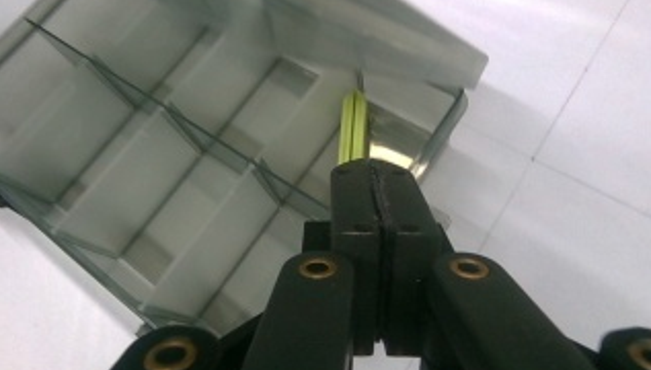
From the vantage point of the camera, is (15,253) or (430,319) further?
(15,253)

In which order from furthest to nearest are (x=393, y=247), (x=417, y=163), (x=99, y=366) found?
(x=99, y=366) → (x=417, y=163) → (x=393, y=247)

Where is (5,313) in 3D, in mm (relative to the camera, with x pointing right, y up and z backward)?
(-145, -58, -202)

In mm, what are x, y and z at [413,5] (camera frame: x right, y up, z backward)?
(44, 90, -223)

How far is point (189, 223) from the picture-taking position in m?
0.201

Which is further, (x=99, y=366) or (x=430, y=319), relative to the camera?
(x=99, y=366)

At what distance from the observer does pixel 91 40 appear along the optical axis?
0.689 feet

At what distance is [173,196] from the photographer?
8.17 inches

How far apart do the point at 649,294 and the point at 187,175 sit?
19.5cm

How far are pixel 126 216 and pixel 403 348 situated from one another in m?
0.148

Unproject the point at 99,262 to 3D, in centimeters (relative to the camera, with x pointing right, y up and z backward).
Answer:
(-10.0, -3.4, -19.8)

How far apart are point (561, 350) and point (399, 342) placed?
0.114ft

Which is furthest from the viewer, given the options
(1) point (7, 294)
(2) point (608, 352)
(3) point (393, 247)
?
(1) point (7, 294)

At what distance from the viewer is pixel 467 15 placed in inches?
8.66

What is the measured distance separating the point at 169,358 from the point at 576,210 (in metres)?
0.168

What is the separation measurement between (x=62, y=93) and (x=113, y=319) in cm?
9.9

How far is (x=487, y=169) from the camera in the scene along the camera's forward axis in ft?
0.619

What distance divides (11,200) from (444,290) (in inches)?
6.98

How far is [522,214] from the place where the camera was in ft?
0.587

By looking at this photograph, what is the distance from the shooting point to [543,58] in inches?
8.02

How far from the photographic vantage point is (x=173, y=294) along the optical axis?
0.159 metres

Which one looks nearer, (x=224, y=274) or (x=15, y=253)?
(x=224, y=274)

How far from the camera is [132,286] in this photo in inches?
7.66
